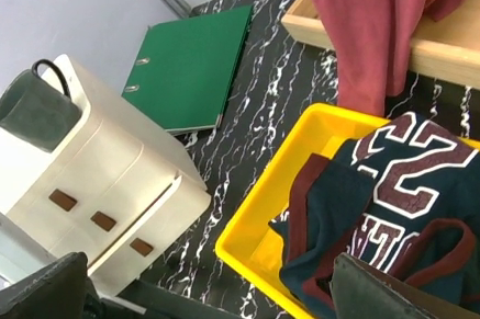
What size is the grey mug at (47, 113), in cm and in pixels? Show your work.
Physical size: about 10.9 cm
Edge pixels: (10, 83), (69, 131)
Size in pixels = sqrt((69 - 10)^2 + (131 - 83)^2) = 76 px
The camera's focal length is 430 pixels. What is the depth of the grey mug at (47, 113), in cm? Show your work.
Depth = focal length * physical size / size in pixels = 430 * 10.9 / 76 = 61.7 cm
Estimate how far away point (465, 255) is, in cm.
34.4
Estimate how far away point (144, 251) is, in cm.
72.6
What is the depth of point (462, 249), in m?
0.34
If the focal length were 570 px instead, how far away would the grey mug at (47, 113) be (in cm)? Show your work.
Depth = focal length * physical size / size in pixels = 570 * 10.9 / 76 = 81.8 cm
